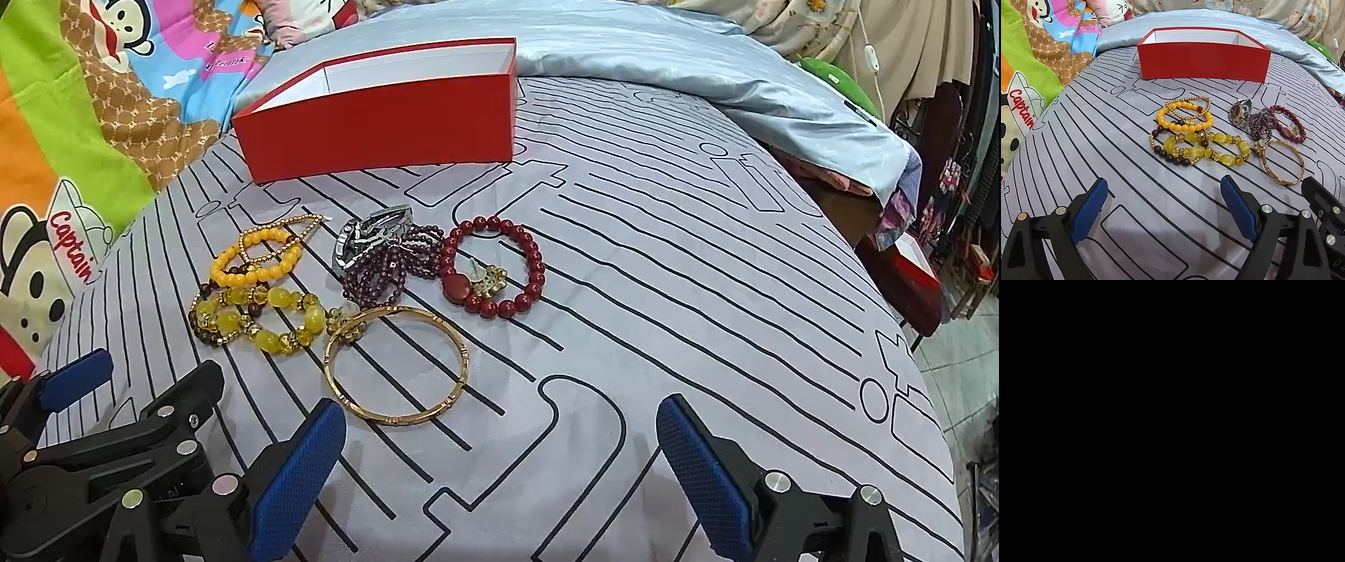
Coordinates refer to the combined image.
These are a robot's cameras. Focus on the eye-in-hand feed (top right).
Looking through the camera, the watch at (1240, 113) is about 169 mm away.
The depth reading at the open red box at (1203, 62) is 226 mm.
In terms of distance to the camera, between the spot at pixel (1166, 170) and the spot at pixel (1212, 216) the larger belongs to the spot at pixel (1166, 170).
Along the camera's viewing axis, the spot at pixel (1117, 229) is 107 mm out.
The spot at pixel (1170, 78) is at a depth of 254 mm.
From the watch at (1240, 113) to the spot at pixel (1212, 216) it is 117 mm.
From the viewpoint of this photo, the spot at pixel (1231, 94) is 217 mm away.
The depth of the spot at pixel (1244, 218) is 74 mm.
